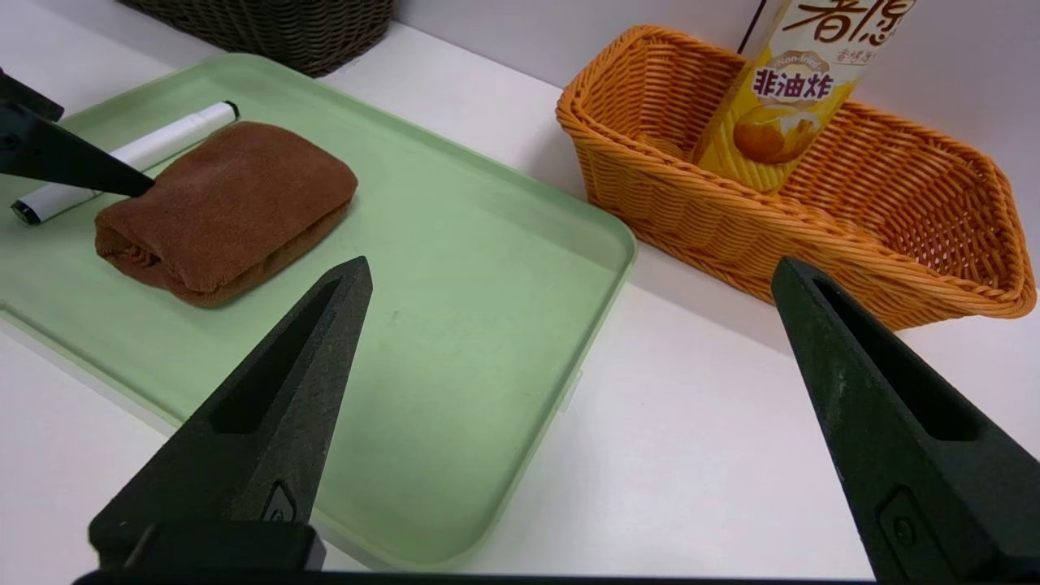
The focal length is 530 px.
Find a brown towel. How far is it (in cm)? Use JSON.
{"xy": [247, 200], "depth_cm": 27.9}
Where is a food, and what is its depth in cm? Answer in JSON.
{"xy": [829, 33], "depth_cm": 27.7}
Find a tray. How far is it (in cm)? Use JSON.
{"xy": [500, 261], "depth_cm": 35.1}
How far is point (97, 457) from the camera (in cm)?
23.6
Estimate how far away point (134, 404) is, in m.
0.254
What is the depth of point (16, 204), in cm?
29.9
